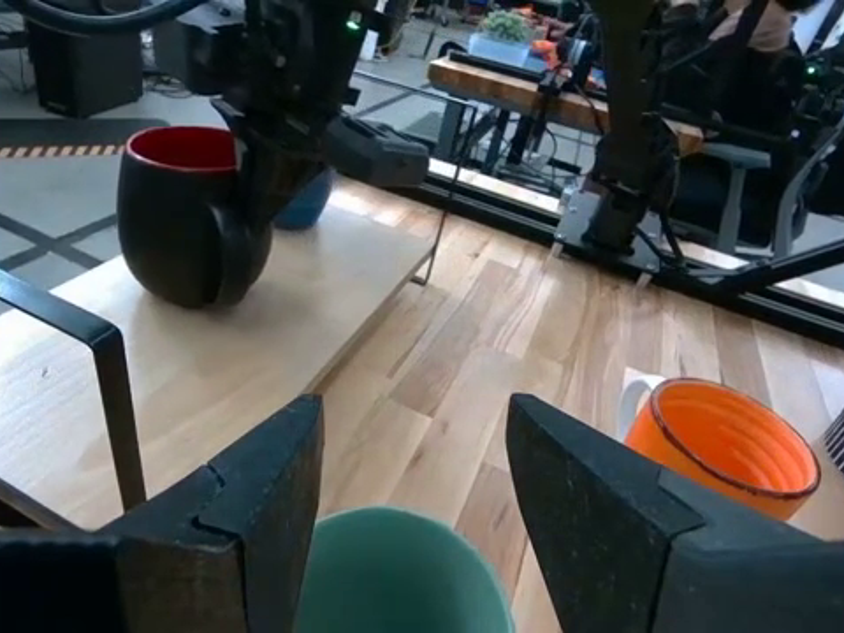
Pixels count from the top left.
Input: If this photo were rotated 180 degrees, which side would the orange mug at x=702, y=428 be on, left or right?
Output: left
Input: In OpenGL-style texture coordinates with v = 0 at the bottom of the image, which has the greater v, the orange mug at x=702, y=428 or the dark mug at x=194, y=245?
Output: the dark mug
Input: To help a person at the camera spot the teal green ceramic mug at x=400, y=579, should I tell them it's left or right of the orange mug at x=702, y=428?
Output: left
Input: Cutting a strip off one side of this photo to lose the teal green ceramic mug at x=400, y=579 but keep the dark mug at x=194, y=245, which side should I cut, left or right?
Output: right
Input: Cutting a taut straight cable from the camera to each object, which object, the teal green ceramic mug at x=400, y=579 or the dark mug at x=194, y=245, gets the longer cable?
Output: the dark mug
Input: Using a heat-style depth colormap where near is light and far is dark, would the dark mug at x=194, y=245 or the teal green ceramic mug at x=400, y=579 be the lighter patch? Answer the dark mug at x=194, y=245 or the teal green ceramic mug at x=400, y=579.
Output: the teal green ceramic mug
